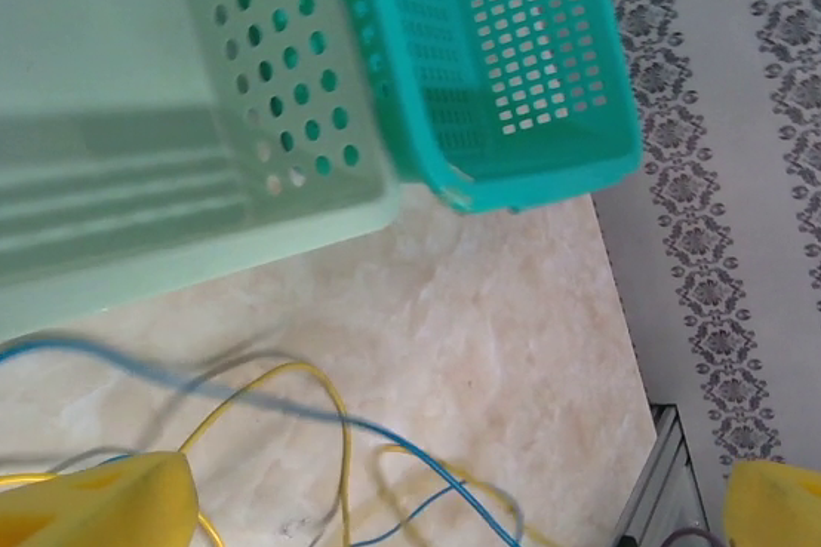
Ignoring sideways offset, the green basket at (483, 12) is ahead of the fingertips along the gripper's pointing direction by thirty-nine centimetres.
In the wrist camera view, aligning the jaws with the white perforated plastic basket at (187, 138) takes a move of eleven centimetres to the left and two centimetres up.
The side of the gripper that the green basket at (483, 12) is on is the right.
